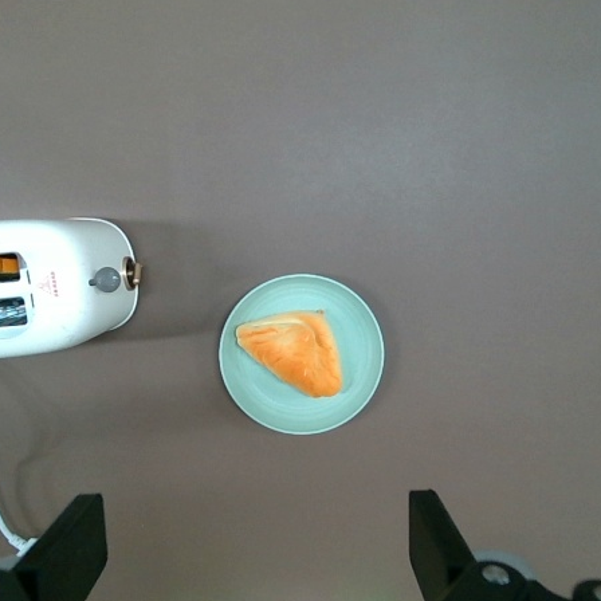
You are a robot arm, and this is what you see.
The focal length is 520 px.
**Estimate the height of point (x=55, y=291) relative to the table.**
It's 16.4 cm up.

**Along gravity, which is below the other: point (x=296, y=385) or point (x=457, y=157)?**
Point (x=457, y=157) is lower.

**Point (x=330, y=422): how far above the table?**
It's 1.7 cm up.

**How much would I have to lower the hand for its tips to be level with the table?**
The drop is 49.0 cm.

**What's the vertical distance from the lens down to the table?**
The camera is at 63.6 cm.

